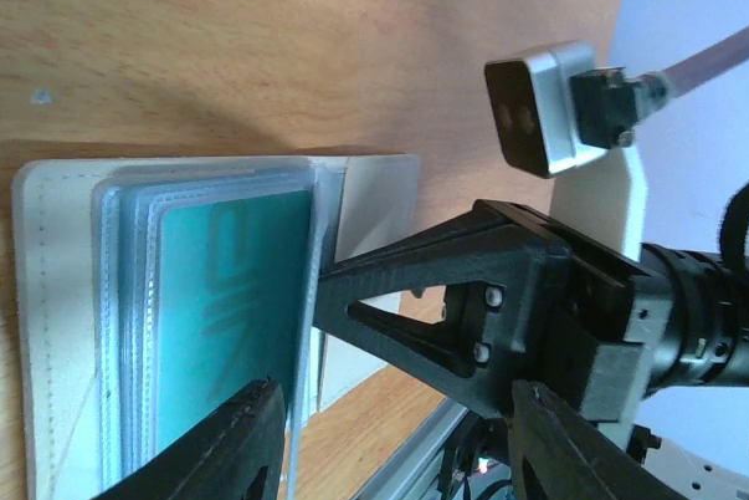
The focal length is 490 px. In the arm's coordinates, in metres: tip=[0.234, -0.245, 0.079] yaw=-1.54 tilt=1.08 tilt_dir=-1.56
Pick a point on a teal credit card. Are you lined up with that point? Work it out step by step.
Teal credit card: at (232, 266)
Spot straight below the gripper: (190, 319)
Gap right in the image ≈ 0.015 m
Gap up in the image ≈ 0.008 m
Image right, in the arm's axes = (cos(yaw), sin(yaw)) = (cos(-1.54), sin(-1.54)) = (0.031, -1.000)
Image up, in the arm's axes = (-sin(yaw), cos(yaw)) = (1.000, 0.031)
Move = gap right × image right + gap up × image up = 0.015 × (0.031, -1.000) + 0.008 × (1.000, 0.031) = (0.008, -0.015) m
New position = tip + move = (0.234, -0.245) + (0.008, -0.015) = (0.242, -0.260) m
Distance to move = √(0.008² + (-0.015)²) = 0.017 m
Lined up (within 0.02 m)? 0.017 < 0.02, so yes
